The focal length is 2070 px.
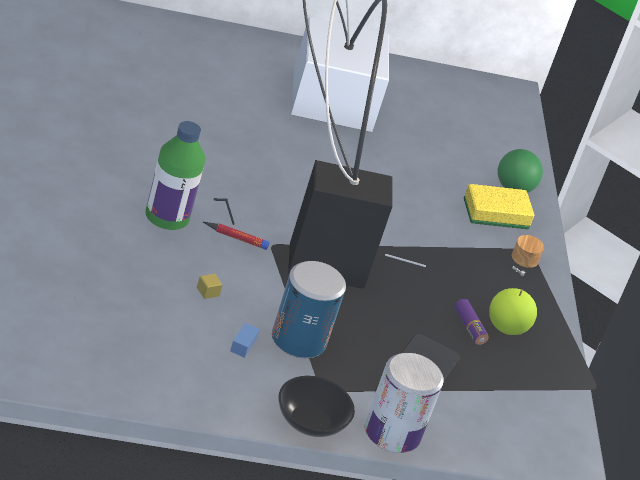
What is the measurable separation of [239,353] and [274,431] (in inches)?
5.35

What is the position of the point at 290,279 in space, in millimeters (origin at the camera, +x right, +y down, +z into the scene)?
(-37, 50, 2623)

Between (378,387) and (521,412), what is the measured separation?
0.240 m

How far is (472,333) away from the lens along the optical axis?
2777 millimetres

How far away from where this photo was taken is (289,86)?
3.140m

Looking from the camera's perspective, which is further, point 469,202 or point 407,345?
point 469,202

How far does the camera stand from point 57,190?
281.5 cm

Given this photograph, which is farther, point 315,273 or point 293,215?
point 293,215

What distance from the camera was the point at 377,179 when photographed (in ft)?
9.041

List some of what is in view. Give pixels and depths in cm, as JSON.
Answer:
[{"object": "battery", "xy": [471, 322], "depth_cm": 278.5}, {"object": "bowl", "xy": [315, 406], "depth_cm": 260.6}]

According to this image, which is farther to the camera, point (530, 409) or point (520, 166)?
point (520, 166)

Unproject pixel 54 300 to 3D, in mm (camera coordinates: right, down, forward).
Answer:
(-340, 77, 2645)

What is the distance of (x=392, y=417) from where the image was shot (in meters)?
2.544

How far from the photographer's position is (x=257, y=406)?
2587 mm

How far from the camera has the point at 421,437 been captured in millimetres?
2587

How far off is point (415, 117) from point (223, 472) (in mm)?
959

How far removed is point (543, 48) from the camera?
3278mm

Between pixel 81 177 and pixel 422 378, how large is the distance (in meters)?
0.609
